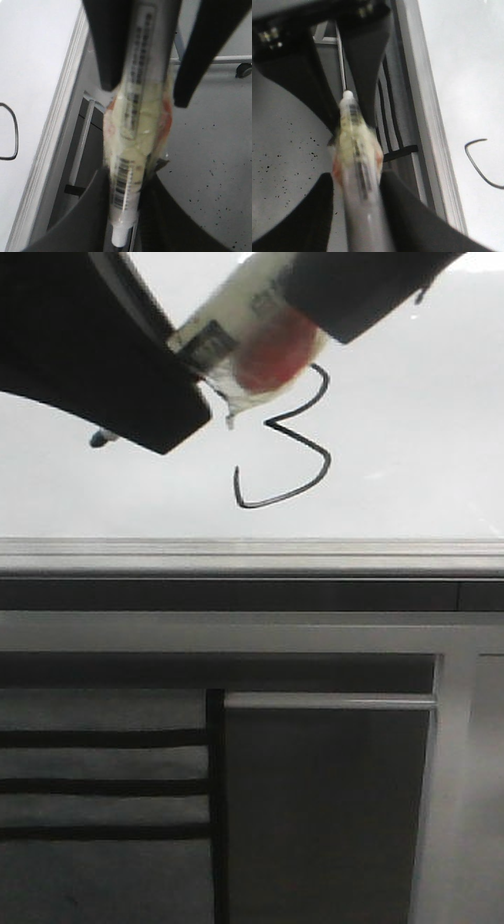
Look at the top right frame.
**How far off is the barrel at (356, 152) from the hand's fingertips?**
about 1.9 cm

